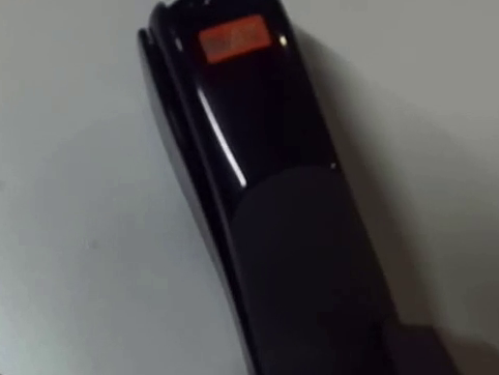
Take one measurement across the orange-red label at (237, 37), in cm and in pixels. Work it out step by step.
Real size: about 1.7 cm
Endpoints: (202, 48), (267, 28)
Size in pixels = sqrt((267 - 202)^2 + (48 - 28)^2) = 68 px
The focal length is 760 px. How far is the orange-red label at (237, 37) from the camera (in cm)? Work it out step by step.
Depth = focal length * real size / size in pixels = 760 * 1.7 / 68 = 19.0 cm
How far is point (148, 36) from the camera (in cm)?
19.7
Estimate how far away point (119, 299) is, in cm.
20.6
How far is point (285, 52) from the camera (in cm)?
18.4
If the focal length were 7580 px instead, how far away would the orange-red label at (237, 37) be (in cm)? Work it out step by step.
Depth = focal length * real size / size in pixels = 7580 * 1.7 / 68 = 189.5 cm
